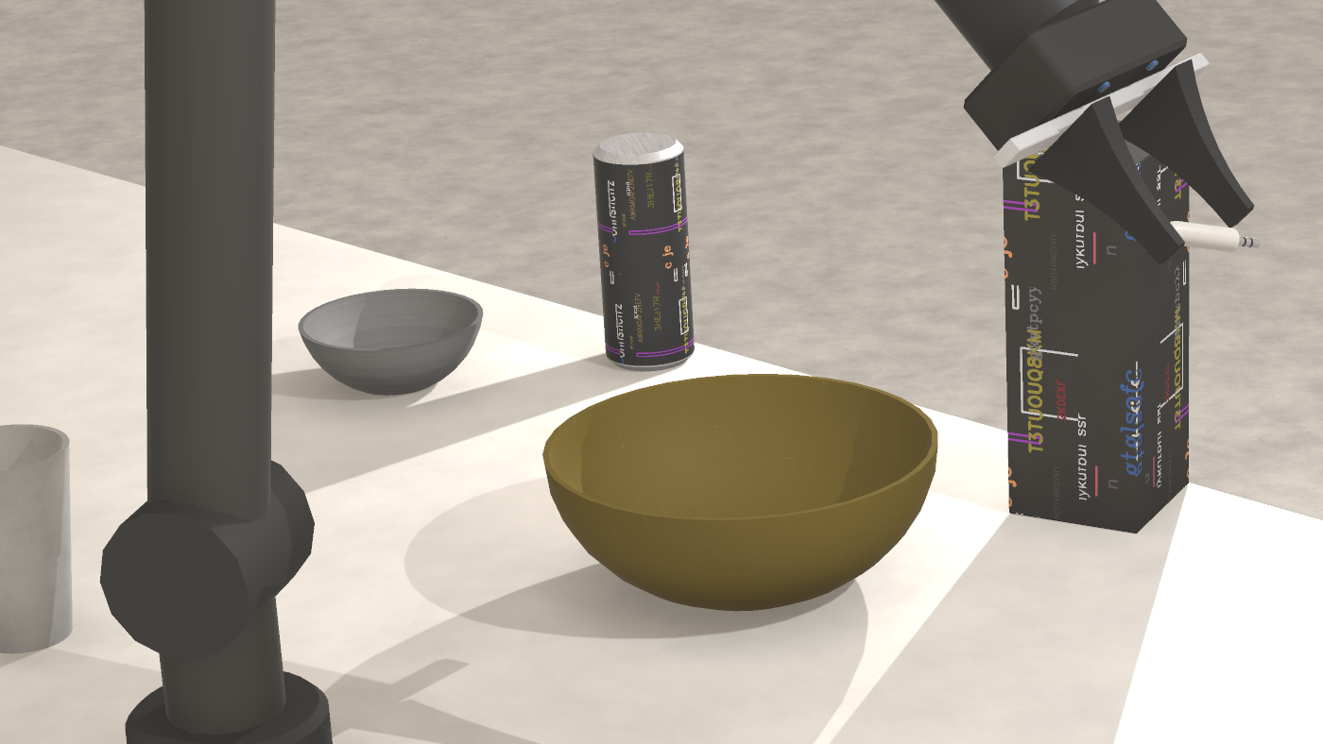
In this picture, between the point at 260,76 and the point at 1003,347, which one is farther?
the point at 1003,347

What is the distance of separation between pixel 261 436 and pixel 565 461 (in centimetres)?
28.6

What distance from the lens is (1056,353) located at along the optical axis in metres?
1.65

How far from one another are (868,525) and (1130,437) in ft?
0.57

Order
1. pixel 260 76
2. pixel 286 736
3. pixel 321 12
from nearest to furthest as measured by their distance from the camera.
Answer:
pixel 260 76
pixel 286 736
pixel 321 12

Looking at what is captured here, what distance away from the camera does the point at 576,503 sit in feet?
5.13

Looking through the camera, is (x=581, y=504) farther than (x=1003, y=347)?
No

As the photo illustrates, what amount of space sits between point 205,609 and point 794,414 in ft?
1.37

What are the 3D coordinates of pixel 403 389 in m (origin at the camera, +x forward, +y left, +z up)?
(1.897, 0.150, -0.010)

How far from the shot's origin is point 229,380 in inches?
53.66

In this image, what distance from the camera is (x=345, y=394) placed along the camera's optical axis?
1915mm

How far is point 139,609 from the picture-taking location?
1395mm

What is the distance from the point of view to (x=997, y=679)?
4.953ft

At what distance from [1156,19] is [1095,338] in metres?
0.39

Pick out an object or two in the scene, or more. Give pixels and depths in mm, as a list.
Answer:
- plug [1212, 237]: 1235 mm
- bowl [392, 324]: 1966 mm

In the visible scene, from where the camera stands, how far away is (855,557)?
1556mm

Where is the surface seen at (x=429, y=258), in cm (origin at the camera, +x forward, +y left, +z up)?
(455.6, 32.5, 16.0)

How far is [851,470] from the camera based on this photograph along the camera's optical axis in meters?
1.68
